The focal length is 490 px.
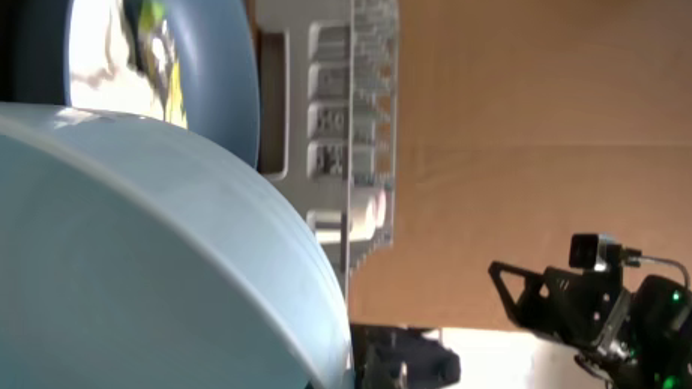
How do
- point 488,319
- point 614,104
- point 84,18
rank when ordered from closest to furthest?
point 84,18 → point 614,104 → point 488,319

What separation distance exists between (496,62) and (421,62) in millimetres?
150

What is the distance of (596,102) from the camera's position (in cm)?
96.1

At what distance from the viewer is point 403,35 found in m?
1.024

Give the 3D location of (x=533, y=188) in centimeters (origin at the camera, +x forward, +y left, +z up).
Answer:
(100.3, -38.6, 1.2)

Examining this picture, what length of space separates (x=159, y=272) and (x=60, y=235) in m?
0.025

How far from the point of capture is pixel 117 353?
0.441 ft

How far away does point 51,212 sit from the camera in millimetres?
117

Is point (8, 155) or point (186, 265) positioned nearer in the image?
point (8, 155)

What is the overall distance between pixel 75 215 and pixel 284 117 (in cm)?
39.7

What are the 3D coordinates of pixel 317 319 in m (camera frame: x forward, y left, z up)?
(0.082, 0.005, -0.021)

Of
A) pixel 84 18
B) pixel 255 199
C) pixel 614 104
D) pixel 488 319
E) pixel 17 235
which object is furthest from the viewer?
pixel 488 319

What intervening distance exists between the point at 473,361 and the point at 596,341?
271.9cm

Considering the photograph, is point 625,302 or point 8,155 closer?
point 8,155

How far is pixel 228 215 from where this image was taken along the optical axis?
0.078 metres

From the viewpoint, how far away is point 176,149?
8.4cm

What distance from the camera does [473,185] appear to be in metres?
1.027

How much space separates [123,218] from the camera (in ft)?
0.388

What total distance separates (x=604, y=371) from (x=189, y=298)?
0.527 meters

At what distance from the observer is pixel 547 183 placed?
996mm

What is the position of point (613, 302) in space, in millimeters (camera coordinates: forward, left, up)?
(462, -257, -104)

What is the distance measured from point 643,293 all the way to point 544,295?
112mm

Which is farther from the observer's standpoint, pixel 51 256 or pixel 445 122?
pixel 445 122
